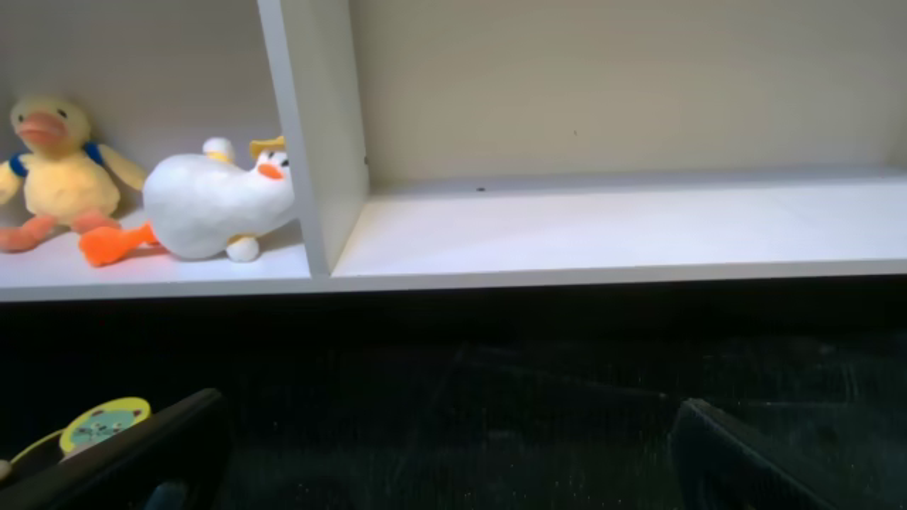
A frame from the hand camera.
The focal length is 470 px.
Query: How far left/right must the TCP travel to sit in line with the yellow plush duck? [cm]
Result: left by 32.2cm
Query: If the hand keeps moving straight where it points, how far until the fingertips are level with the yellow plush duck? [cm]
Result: about 28.6cm
